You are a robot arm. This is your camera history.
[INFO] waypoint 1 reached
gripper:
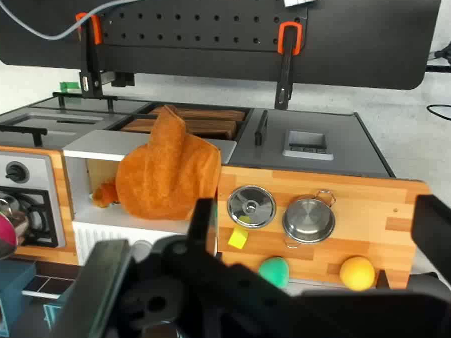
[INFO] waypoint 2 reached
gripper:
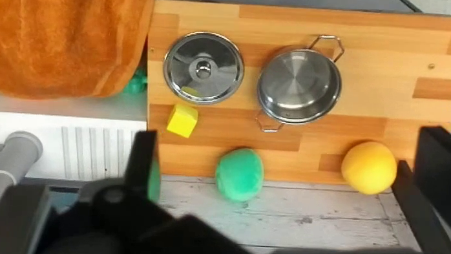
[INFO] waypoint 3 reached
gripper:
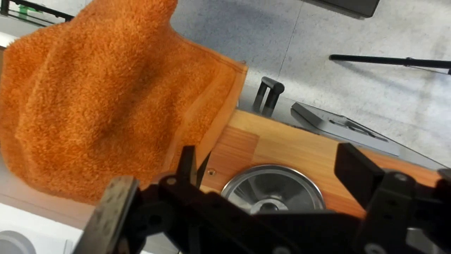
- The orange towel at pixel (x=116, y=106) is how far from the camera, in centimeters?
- 20.8 cm
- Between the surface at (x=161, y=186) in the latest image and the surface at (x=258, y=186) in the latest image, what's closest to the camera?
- the surface at (x=161, y=186) in the latest image
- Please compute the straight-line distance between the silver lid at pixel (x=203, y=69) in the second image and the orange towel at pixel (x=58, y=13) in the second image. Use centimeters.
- 17.8 cm
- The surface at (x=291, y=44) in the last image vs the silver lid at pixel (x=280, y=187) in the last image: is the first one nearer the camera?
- no
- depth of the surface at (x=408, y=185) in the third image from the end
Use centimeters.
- 65.5 cm
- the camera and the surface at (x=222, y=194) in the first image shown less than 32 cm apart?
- no
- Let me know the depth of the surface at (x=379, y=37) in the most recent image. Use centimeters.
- 72.0 cm
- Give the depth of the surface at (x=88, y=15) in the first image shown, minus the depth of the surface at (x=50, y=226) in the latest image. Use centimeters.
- 49.9 cm
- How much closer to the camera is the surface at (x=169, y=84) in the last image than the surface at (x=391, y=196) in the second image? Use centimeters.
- 43.6 cm
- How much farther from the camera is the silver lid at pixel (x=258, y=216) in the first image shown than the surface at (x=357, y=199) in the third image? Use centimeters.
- 59.7 cm
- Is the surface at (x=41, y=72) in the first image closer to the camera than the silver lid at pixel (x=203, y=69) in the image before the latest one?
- no
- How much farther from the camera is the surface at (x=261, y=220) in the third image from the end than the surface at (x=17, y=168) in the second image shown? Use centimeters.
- 14.4 cm
